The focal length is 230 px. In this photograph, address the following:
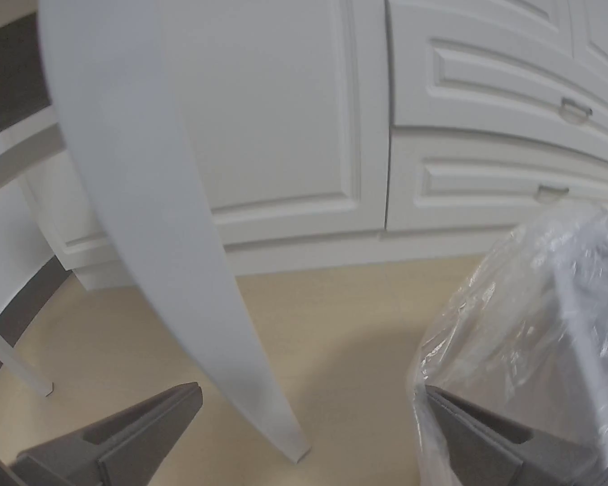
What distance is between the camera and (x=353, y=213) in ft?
1.320

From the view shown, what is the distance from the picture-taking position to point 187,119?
1.027 ft

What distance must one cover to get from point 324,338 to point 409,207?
0.267 metres

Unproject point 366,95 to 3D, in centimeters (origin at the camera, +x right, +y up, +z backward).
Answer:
(8.8, 21.2, -30.2)

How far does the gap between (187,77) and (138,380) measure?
1.522 ft

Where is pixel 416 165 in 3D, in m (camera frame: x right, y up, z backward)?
(0.181, 0.130, -0.354)

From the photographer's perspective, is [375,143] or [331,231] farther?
[331,231]

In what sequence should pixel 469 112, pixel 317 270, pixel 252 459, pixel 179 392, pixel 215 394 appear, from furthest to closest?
pixel 317 270 → pixel 469 112 → pixel 215 394 → pixel 252 459 → pixel 179 392

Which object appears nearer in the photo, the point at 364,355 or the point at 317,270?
the point at 364,355

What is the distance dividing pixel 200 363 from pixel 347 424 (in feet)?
0.786

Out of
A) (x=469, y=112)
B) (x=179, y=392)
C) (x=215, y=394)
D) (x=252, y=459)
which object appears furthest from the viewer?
(x=469, y=112)

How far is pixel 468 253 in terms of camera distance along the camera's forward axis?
0.453 m

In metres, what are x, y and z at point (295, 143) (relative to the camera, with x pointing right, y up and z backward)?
(-0.012, 0.150, -0.342)

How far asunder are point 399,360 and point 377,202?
25.5cm

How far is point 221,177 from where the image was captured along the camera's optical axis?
36.7 cm

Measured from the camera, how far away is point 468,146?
0.330 meters

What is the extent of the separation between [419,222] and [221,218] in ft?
1.182

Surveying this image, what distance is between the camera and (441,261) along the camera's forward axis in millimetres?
450

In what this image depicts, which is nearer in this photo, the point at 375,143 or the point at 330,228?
the point at 375,143

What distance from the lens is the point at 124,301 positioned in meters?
0.451

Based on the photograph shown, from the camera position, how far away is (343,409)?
0.768ft

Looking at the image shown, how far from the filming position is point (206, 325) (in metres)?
0.066

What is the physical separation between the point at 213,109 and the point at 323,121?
0.526 feet
